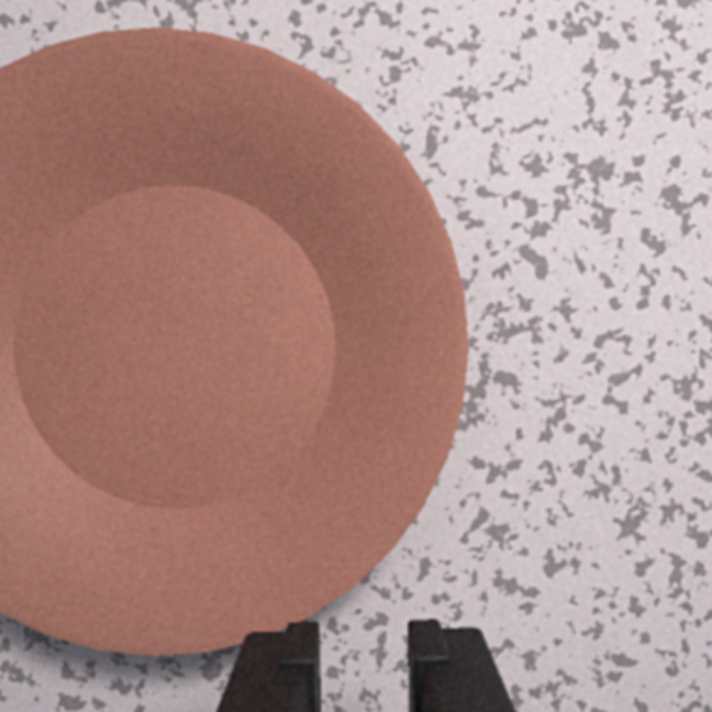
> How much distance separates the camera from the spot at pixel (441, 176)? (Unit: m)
about 0.217 metres
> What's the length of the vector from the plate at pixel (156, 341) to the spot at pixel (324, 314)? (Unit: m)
about 0.048 metres
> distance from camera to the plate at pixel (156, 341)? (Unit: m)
about 0.215 metres
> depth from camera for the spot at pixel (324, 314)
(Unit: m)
about 0.213 metres
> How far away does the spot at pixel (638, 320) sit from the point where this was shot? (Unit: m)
about 0.214 metres
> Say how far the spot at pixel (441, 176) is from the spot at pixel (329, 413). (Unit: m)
about 0.075 metres
